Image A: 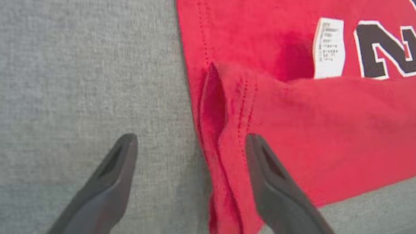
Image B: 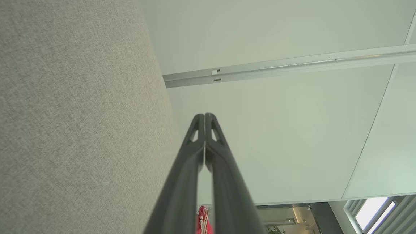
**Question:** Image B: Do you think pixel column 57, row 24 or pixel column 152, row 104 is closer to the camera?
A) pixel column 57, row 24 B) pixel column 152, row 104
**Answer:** A) pixel column 57, row 24

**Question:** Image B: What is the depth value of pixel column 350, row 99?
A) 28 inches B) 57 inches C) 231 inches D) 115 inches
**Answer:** A) 28 inches

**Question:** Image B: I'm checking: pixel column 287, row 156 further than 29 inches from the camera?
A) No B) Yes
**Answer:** B) Yes

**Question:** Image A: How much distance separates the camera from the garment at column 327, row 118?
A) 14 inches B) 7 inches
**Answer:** B) 7 inches

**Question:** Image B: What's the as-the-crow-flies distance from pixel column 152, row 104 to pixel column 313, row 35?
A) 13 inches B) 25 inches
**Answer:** B) 25 inches

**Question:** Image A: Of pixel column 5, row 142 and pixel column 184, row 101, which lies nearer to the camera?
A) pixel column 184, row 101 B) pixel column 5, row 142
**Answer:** B) pixel column 5, row 142

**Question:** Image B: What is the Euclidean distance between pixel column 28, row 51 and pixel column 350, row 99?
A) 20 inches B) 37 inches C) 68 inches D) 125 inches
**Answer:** B) 37 inches

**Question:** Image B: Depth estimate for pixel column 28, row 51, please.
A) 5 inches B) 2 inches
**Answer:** A) 5 inches

